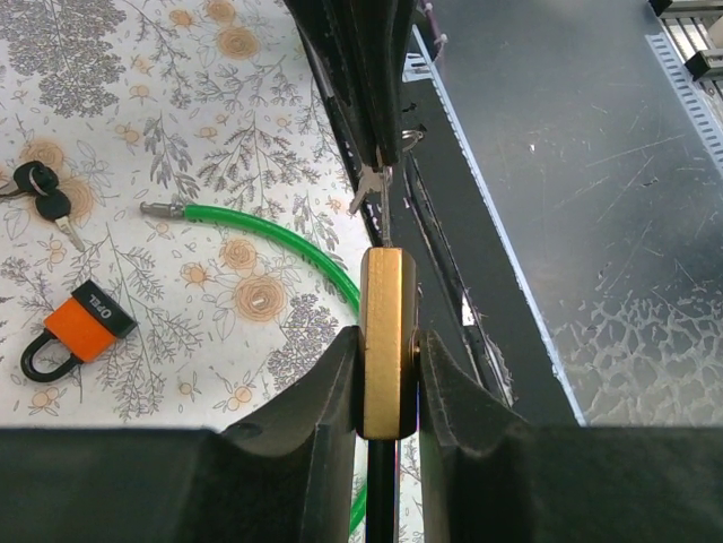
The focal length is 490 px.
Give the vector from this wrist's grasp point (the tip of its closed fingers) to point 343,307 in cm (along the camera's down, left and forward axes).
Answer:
(1.0, 2.3, 26.9)

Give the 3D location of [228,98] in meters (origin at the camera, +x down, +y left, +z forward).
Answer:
(-0.160, 0.122, 0.462)

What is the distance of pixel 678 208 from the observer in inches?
21.20

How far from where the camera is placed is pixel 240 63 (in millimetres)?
478

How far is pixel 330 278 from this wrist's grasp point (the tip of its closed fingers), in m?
0.277

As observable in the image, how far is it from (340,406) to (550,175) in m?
0.488

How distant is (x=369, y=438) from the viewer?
0.109 meters

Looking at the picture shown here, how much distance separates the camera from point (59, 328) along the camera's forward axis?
350 mm

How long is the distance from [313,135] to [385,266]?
0.378 meters

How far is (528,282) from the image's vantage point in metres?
0.461

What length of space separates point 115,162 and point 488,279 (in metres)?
0.340

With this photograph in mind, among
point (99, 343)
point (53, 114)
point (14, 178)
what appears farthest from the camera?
point (53, 114)

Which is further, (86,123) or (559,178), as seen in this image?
(559,178)

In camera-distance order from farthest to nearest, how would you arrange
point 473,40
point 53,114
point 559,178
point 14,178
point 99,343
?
point 473,40, point 559,178, point 53,114, point 14,178, point 99,343

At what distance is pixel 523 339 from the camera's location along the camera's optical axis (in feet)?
1.438

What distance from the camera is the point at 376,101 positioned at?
139 millimetres

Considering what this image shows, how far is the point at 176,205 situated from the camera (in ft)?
1.347

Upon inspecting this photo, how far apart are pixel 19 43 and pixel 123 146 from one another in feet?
0.419

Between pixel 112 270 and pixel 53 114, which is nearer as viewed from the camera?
pixel 112 270

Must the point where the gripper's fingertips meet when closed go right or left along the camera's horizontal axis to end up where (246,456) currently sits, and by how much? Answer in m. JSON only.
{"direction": "left", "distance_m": 0.018}

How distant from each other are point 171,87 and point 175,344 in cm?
23.6

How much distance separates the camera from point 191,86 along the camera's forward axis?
458 millimetres

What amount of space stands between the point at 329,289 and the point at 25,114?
286 mm

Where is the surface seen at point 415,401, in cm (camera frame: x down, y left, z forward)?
(3.1, -1.3, 11.6)

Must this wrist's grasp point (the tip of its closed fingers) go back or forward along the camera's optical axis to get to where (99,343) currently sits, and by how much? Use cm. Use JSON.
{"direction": "forward", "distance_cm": 20.4}

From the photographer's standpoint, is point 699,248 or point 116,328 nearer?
point 116,328

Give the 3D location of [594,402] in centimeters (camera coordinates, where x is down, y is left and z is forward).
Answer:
(12.2, -21.7, 43.4)
